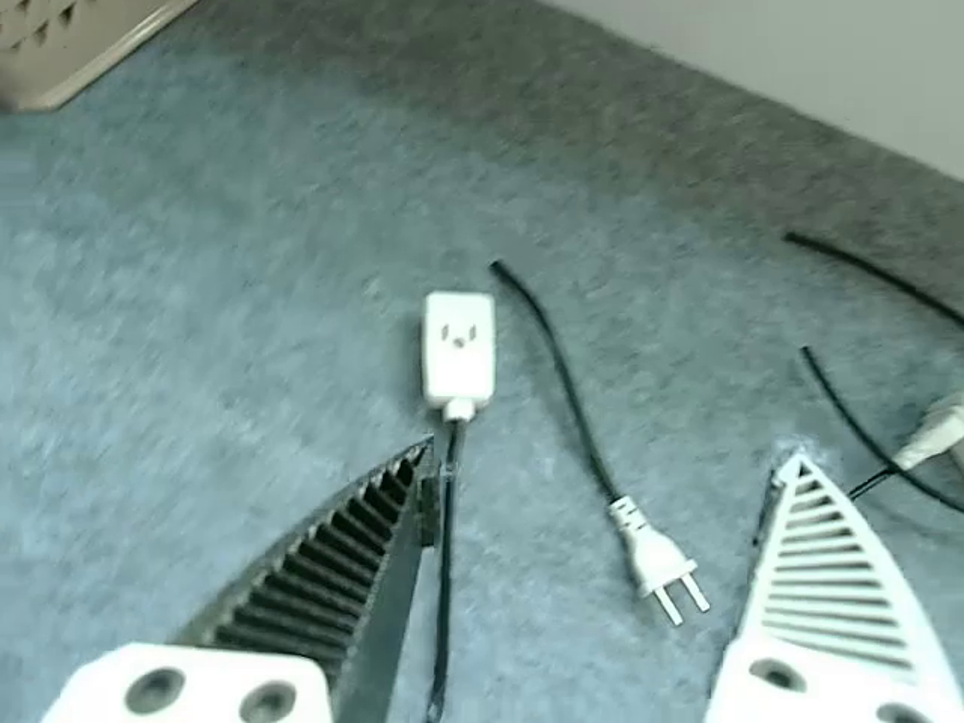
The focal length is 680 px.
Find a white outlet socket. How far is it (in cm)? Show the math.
Pixel: (457, 348)
Opposite edges: (458, 292), (458, 413)
Size in the image = 413 − 292 = 121 px
Real size ≈ 5.3 cm
Depth = focal length × real size ÷ size in the image = 680 × 5.3 ÷ 121 = 29.8 cm
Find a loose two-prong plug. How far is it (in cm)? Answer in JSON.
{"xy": [658, 558], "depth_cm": 26.9}
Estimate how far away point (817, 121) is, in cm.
37.9
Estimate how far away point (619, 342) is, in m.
0.316
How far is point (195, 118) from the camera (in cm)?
34.5
